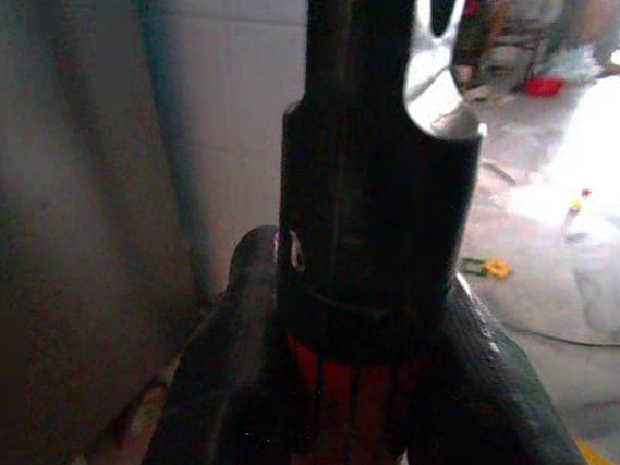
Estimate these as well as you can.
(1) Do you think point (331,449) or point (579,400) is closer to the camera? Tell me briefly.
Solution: Comparing point (331,449) and point (579,400), the smaller distance from the camera belongs to point (331,449).
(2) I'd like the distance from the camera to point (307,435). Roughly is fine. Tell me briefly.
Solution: The depth of point (307,435) is 7 cm.
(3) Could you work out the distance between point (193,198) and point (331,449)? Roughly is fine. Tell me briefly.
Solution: The segment joining point (193,198) and point (331,449) has a length of 90 cm.
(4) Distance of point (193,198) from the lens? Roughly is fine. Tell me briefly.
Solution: The distance from the camera to point (193,198) is 93 cm.
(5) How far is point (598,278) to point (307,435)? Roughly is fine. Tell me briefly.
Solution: Point (307,435) lies at a distance from point (598,278) of about 140 cm.
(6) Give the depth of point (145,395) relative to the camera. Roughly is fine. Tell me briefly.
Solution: The estimated depth of point (145,395) from the camera is 91 cm.
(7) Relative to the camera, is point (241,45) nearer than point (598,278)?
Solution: Yes
